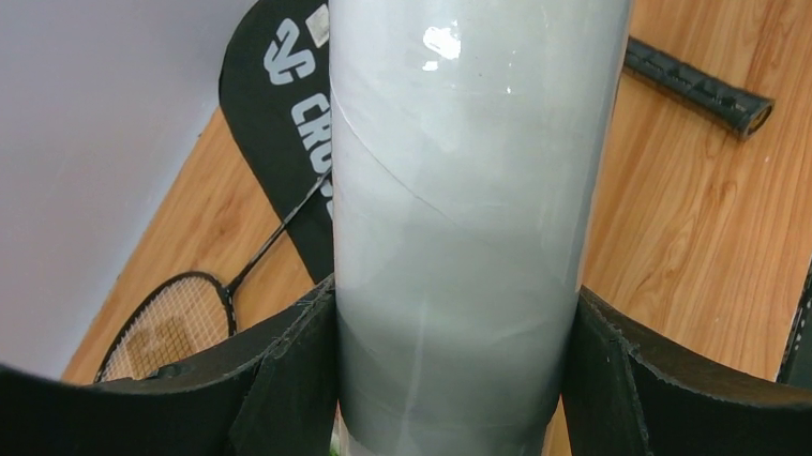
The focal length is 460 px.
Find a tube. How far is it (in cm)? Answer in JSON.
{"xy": [476, 54], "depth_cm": 7.8}
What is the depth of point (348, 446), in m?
0.123
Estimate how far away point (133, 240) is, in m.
0.623
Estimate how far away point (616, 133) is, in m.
0.373
